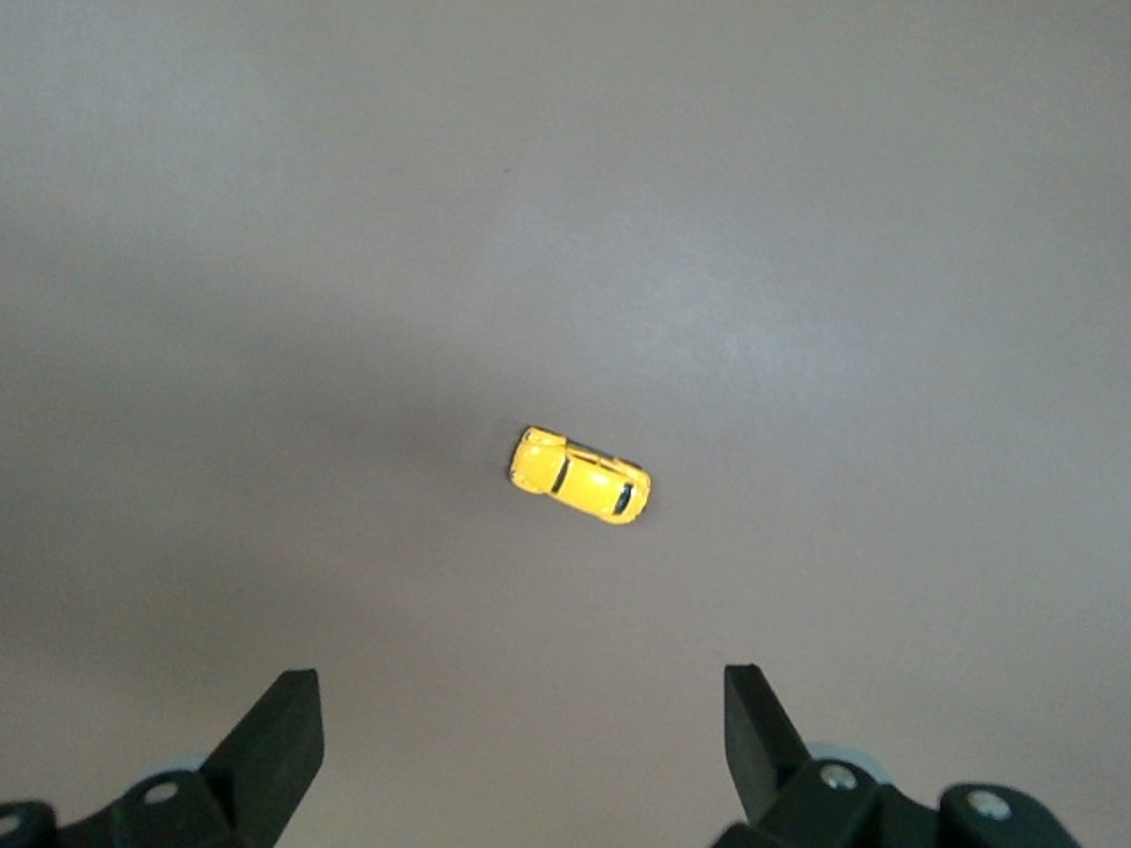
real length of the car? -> 10.4 cm
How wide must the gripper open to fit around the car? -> 4.4 cm
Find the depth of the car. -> 48.7 cm
